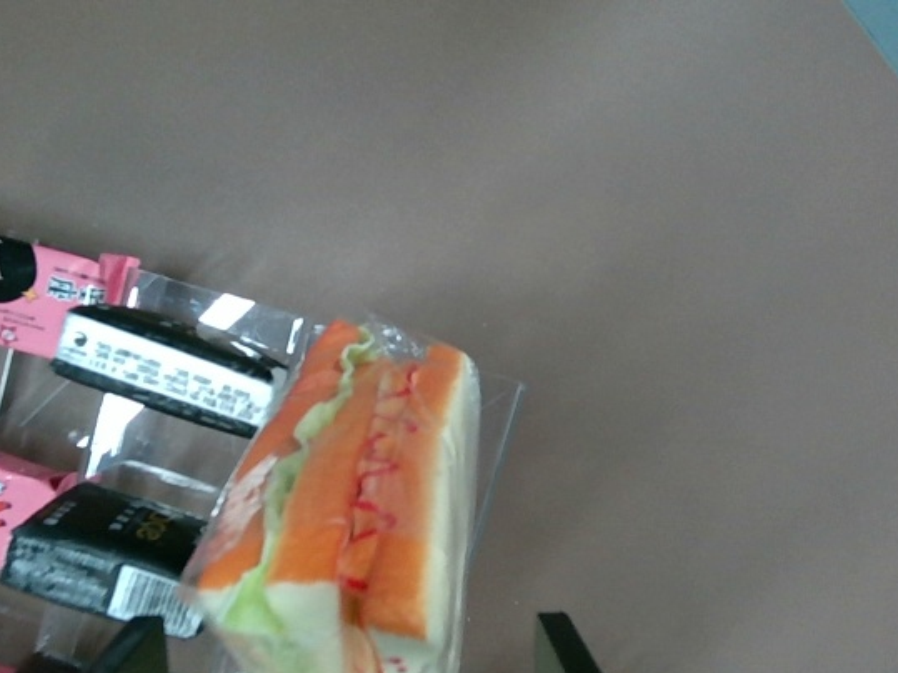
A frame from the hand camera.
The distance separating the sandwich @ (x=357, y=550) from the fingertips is 5cm.
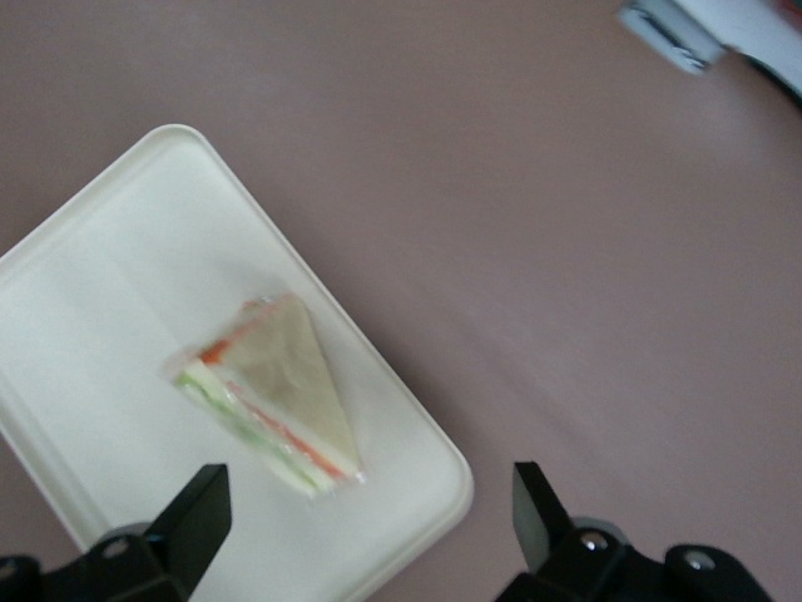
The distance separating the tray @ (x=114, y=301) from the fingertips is 33cm.
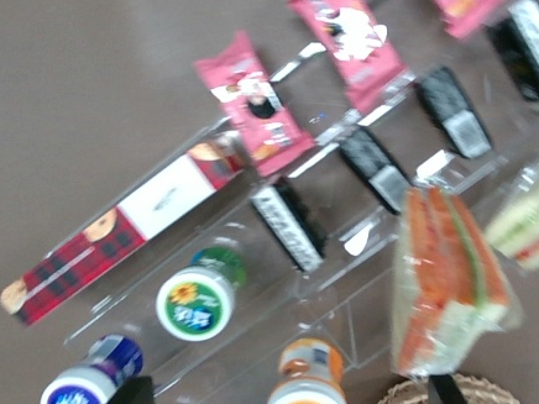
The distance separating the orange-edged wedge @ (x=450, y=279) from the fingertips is 15cm.
